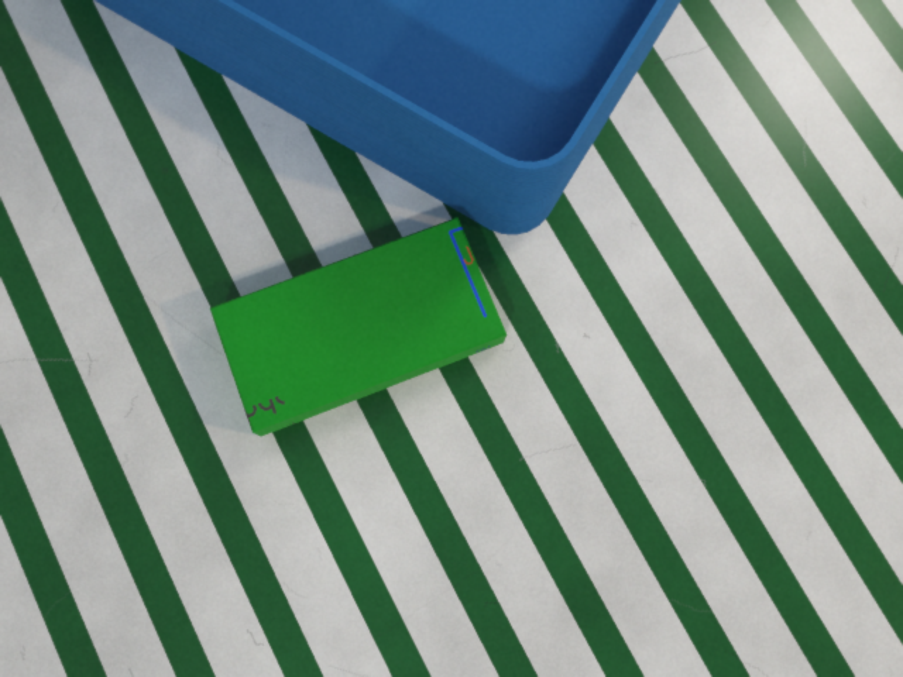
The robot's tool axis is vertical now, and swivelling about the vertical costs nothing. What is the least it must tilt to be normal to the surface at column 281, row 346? 0°
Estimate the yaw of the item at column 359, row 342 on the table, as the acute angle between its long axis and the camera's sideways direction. 22°
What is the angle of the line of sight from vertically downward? 12°
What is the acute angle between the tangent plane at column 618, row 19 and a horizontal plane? 0°
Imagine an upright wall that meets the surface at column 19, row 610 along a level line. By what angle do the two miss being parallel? 90°
